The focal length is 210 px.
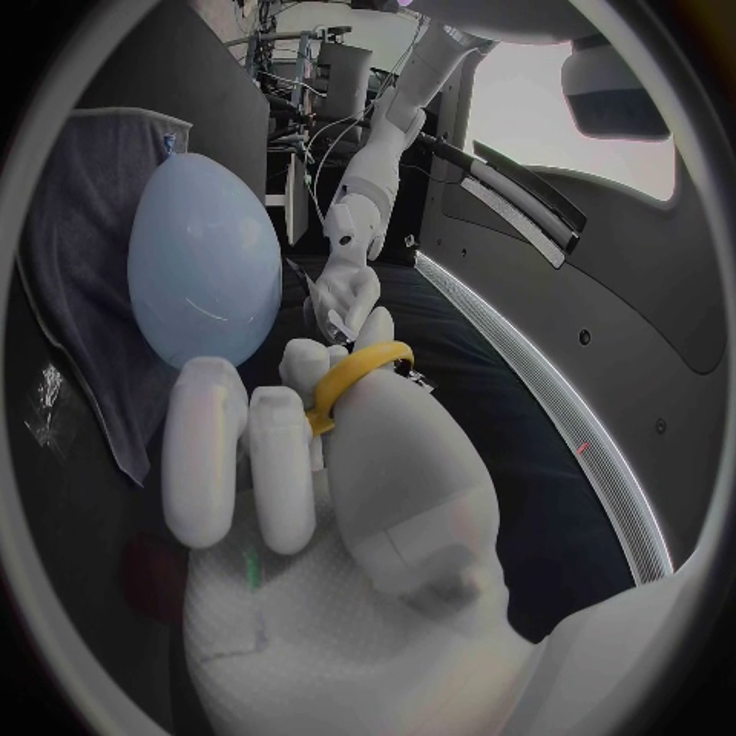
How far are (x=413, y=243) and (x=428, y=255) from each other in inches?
10.98

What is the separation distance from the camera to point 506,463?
0.825 m

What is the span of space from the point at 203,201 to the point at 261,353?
3.228 ft

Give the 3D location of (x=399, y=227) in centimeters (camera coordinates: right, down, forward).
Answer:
(50.6, -152.3, 253.6)

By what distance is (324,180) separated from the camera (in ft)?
6.581

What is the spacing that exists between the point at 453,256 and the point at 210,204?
2.347 meters

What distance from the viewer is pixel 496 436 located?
0.932 m

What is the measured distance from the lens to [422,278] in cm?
251.8

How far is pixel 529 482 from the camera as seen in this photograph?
758 mm

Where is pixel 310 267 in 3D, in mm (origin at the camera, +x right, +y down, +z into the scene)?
(-561, -864, 2087)

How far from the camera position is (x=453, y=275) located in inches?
79.90

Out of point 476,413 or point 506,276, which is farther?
point 506,276

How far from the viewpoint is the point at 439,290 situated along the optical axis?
228.2 cm

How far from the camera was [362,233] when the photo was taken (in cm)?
27.4

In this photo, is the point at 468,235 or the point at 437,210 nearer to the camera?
the point at 468,235

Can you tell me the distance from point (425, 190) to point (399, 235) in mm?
653

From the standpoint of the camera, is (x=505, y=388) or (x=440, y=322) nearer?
(x=505, y=388)

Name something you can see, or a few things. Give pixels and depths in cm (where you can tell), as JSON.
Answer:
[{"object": "yellow ring", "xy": [350, 379]}, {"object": "grey towel", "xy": [77, 229]}, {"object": "balloon", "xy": [203, 259], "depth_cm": 12.5}]
